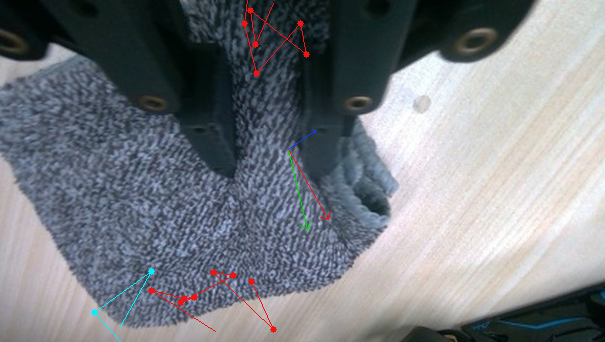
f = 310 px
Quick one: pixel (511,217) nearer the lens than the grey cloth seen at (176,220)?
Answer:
Nope
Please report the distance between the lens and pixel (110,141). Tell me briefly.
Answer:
Pixel (110,141) appears at a camera distance of 9.0 centimeters.
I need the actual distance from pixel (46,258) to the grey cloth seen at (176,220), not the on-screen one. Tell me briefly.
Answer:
Between pixel (46,258) and the grey cloth seen at (176,220), the distance is 9.5 centimeters.
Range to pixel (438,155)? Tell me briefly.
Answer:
In this image, the depth of pixel (438,155) is roughly 11.7 centimeters.
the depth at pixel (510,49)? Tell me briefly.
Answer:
The camera is separated from pixel (510,49) by 10.3 centimeters.
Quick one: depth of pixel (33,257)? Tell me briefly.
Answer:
Pixel (33,257) has a depth from the camera of 14.3 centimeters.
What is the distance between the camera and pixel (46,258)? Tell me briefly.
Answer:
Seen from the camera, pixel (46,258) lies at a depth of 14.3 centimeters.
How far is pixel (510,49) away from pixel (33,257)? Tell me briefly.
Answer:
As the crow flies, pixel (510,49) to pixel (33,257) is 21.5 centimeters.
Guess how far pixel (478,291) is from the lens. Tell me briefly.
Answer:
In this image, the depth of pixel (478,291) is roughly 13.7 centimeters.
